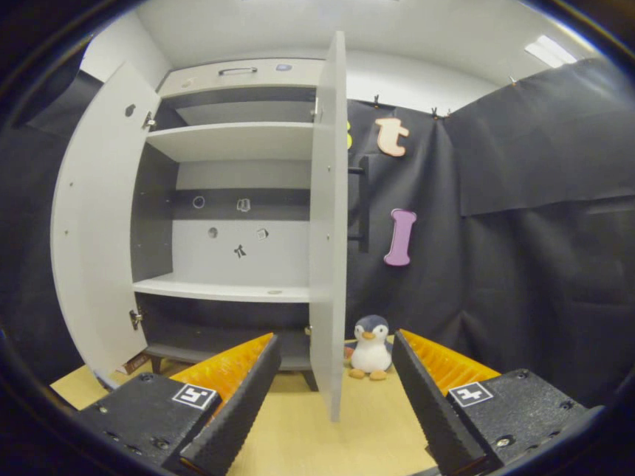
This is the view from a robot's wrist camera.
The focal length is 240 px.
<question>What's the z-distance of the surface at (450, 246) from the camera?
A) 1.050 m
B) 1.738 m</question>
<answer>A) 1.050 m</answer>
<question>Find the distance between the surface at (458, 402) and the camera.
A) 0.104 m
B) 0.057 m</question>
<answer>B) 0.057 m</answer>
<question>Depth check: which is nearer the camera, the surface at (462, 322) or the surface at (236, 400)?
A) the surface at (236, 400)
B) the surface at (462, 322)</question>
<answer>A) the surface at (236, 400)</answer>
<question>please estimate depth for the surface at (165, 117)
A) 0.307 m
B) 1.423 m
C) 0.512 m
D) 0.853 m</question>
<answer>C) 0.512 m</answer>
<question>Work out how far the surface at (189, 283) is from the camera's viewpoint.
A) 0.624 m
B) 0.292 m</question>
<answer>A) 0.624 m</answer>
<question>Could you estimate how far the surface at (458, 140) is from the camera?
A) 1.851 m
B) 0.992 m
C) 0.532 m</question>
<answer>B) 0.992 m</answer>
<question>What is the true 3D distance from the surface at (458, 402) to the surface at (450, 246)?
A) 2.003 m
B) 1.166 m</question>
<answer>B) 1.166 m</answer>
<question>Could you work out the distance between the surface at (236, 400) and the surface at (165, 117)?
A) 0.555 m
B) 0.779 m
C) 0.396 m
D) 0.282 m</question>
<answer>B) 0.779 m</answer>
